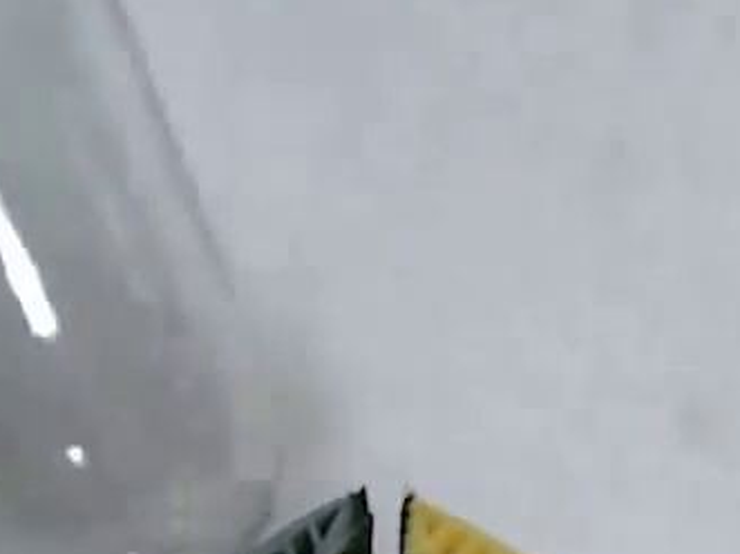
Compare the depth of point (542,39) and point (14,470); which is closer to the camera? Tell me briefly.

Closer: point (542,39)

How far is point (718,168) from me, looking through this camera (millimeters)? Tell me briefly.

Roughly 127 millimeters.

What's the depth to point (253,132) (millimeters)? Tell me briefly.

Depth: 131 millimeters.

Checking: how far is point (718,168) from point (164,141) (millimeters)? Tell me briefly.

Around 70 millimeters, point to point.

Range to point (164,141) (millimeters)? Tell me briefly.

132 millimeters or so.

Say the depth of point (77,112). [millimeters] Answer in a sentence.

Its depth is about 132 millimeters.

How far into the scene is point (343,179), counting from the camera (millimeters)? Tell me briefly.

132 millimeters or so.

